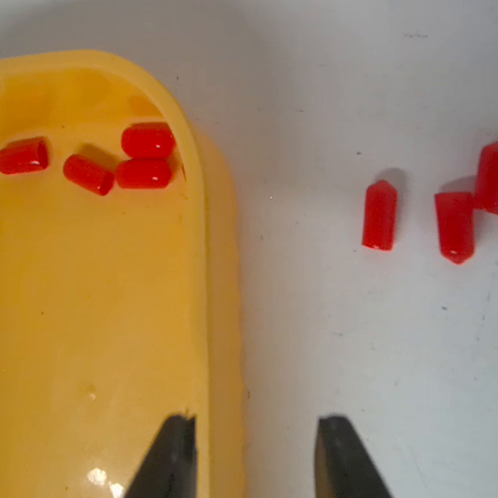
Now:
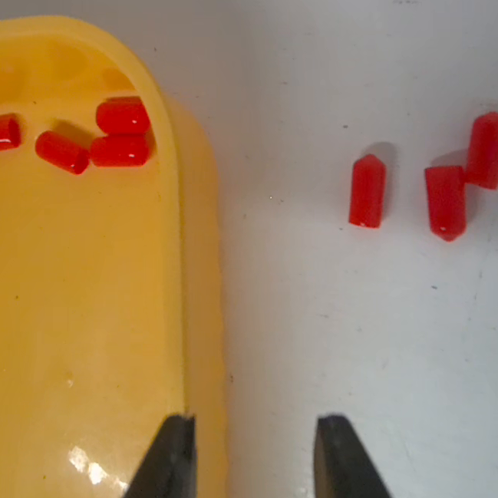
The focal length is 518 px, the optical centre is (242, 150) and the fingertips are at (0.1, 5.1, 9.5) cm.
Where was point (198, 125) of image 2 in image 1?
[219, 150]
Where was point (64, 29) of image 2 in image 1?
[95, 62]
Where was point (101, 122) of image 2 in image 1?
[126, 146]
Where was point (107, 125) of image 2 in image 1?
[131, 149]
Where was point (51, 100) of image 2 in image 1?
[79, 125]
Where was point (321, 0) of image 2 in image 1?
[335, 33]
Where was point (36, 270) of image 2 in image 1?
[61, 287]
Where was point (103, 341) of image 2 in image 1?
[124, 355]
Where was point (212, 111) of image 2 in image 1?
[231, 137]
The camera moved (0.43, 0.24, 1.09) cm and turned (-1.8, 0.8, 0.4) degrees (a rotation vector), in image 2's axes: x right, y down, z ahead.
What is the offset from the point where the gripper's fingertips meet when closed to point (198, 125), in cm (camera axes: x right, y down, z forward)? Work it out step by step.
Same point in image 1: (219, 150)
Lens distortion: small, but non-square pixels can throw off triangulation
Depth by eye ≈ 20.6 cm
Right of the camera = (x − centre x) × depth ÷ focal length = (198 − 242) × 20.6 ÷ 518 = -1.7 cm
Down from the camera = (y − centre y) × depth ÷ focal length = (125 − 150) × 20.6 ÷ 518 = -1.0 cm
From the fingertips = (right, down, depth) − fingertips = (-1.7, -1.0, 20.6) − (0.1, 5.1, 9.5) = (-1.8, -6.1, 11.1) cm
Between the fingers? no
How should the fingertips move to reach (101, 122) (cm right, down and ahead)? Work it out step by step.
Same point in image 1: (126, 146)
Lens distortion: small
Without the rotation = (126, 146) rotated by (1.8, -0.8, -0.4) degrees = (118, 131)
Shift in x = 118 − 101 = 17 px
Pixels from centre = 118 − 242 = -124 px
Depth = (focal length × move right − pixels from centre × move ahead) ÷ shift = (518 × 0.43 − (-124) × 1.09) ÷ 17 = (222.74 − (-135.16)) ÷ 17 = 357.9 ÷ 17 = 21.1 cm
Right of the camera = (x − centre x) × depth ÷ focal length = (101 − 242) × 21.1 ÷ 518 = -5.7 cm
Down from the camera = (y − centre y) × depth ÷ focal length = (122 − 150) × 21.1 ÷ 518 = -1.1 cm
From the fingertips = (right, down, depth) − fingertips = (-5.7, -1.1, 21.1) − (0.1, 5.1, 9.5) = (-5.8, -6.2, 11.6) cm
Between the fingers? no
